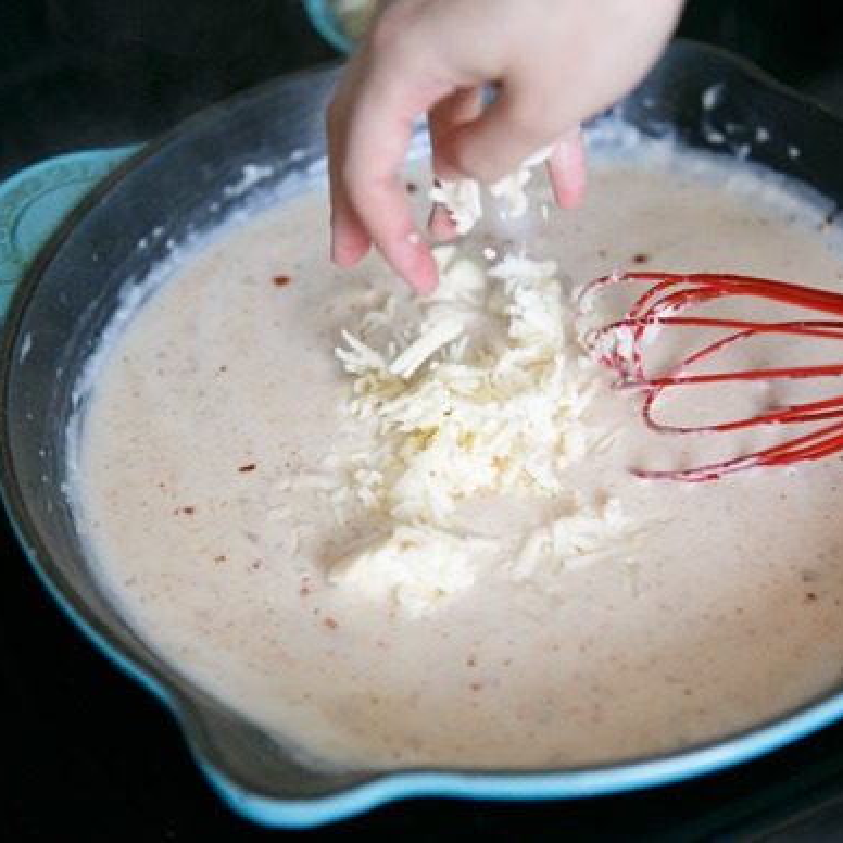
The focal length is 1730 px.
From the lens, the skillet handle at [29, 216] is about 22.3 inches away.
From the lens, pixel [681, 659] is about 18.4 inches away.
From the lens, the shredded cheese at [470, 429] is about 19.6 inches away.
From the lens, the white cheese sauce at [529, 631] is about 18.7 inches away.
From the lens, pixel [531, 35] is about 15.3 inches away.
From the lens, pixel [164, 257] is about 23.2 inches away.
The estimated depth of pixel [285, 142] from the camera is 23.8 inches.
